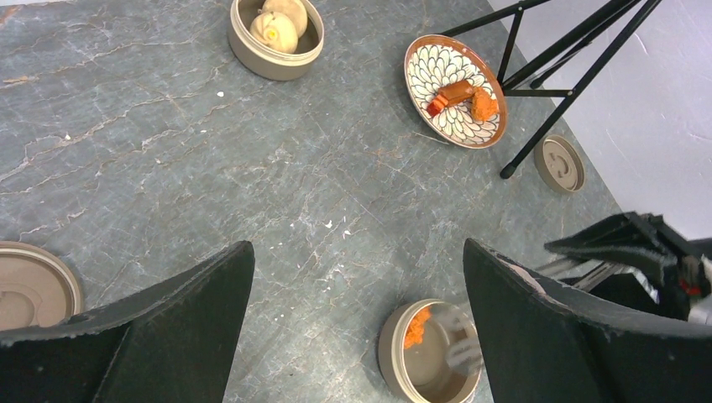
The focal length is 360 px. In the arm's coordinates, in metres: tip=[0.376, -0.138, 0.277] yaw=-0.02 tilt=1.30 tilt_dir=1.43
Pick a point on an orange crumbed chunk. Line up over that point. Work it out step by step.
Orange crumbed chunk: at (416, 327)
Spot straight below the gripper: (256, 311)
Offset right in the picture ≈ 0.175 m
Offset up in the picture ≈ -0.014 m
Picture right, in the arm's axes = (cos(yaw), sin(yaw)) = (cos(-0.02), sin(-0.02)) = (1.000, -0.020)
Picture up, in the arm's axes = (-sin(yaw), cos(yaw)) = (0.020, 1.000)
Move = offset right × picture right + offset up × picture up = 0.175 × (1.000, -0.020) + (-0.014) × (0.020, 1.000) = (0.175, -0.018) m
New position = tip + move = (0.376, -0.138) + (0.175, -0.018) = (0.551, -0.156) m
Length of the move = √(0.175² + (-0.018)²) = 0.176 m
Lined up before moving (within 0.02 m)? 0.176 ≥ 0.02, so no
